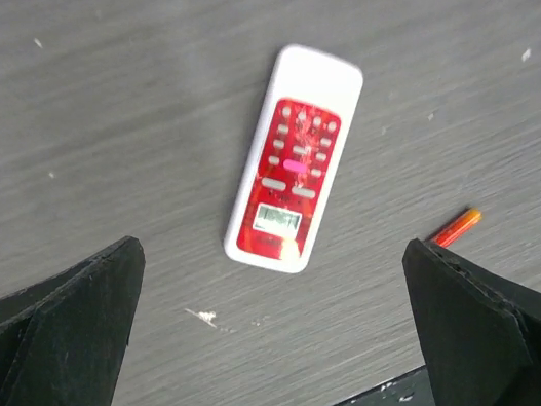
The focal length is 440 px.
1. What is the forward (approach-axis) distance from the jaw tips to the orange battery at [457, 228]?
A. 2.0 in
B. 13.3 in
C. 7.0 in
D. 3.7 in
D
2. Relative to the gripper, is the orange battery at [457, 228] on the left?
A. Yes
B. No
B
